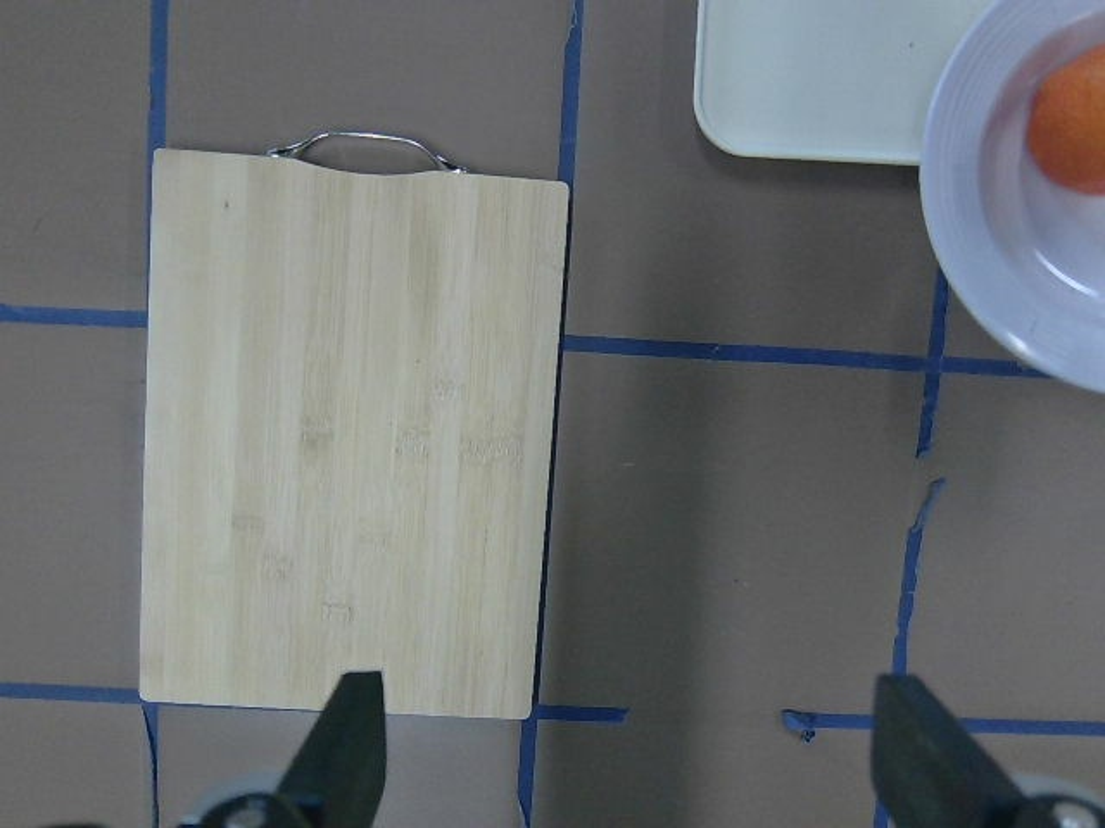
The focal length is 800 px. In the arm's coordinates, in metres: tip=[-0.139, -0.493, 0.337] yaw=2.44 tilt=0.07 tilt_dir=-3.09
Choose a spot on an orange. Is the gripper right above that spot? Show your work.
Orange: pixel (1067, 104)
Going straight down, the gripper lands at: (553, 473)
Gap right in the picture ≈ 0.274 m
Gap up in the picture ≈ 0.199 m
Picture right, in the arm's axes = (cos(yaw), sin(yaw)) = (cos(2.44), sin(2.44)) = (-0.764, 0.645)
Picture up, in the arm's axes = (-sin(yaw), cos(yaw)) = (-0.645, -0.764)
Move = gap right × picture right + gap up × picture up = 0.274 × (-0.764, 0.645) + 0.199 × (-0.645, -0.764) = (-0.338, 0.025) m
New position = tip + move = (-0.139, -0.493) + (-0.338, 0.025) = (-0.477, -0.468) m
Distance to move = √((-0.338)² + 0.025²) = 0.339 m
Lined up (within 0.02 m)? 0.339 ≥ 0.02, so no
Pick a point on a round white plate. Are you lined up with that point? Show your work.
Round white plate: pixel (1019, 242)
Going straight down, the gripper lands at: (553, 473)
Gap right in the picture ≈ 0.262 m
Gap up in the picture ≈ 0.130 m
Picture right, in the arm's axes = (cos(yaw), sin(yaw)) = (cos(2.44), sin(2.44)) = (-0.764, 0.645)
Picture up, in the arm's axes = (-sin(yaw), cos(yaw)) = (-0.645, -0.764)
Move = gap right × picture right + gap up × picture up = 0.262 × (-0.764, 0.645) + 0.130 × (-0.645, -0.764) = (-0.284, 0.070) m
New position = tip + move = (-0.139, -0.493) + (-0.284, 0.070) = (-0.423, -0.423) m
Distance to move = √((-0.284)² + 0.070²) = 0.292 m
Lined up (within 0.02 m)? 0.292 ≥ 0.02, so no
